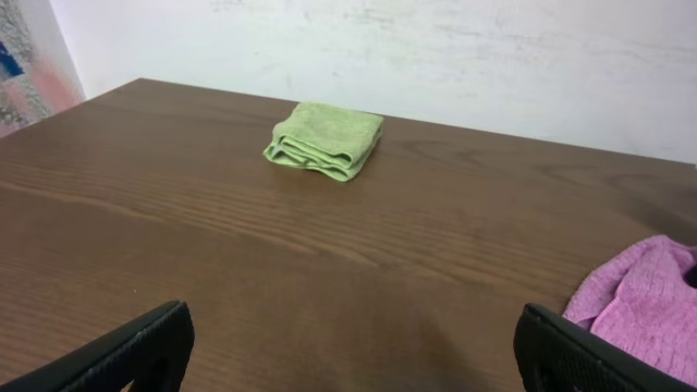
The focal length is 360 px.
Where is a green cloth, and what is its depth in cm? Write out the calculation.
Pixel: (328, 135)
Edge pixels: (275, 125), (369, 151)
Apparent span = √((369 - 275)² + (151 - 125)²) = 98 px
Physical span ≈ 12.9 cm
Distance = focal length × physical span / apparent span = 360 × 12.9 / 98 = 47.4 cm
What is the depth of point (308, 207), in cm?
39.2
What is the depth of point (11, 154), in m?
0.438
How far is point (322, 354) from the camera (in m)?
0.255
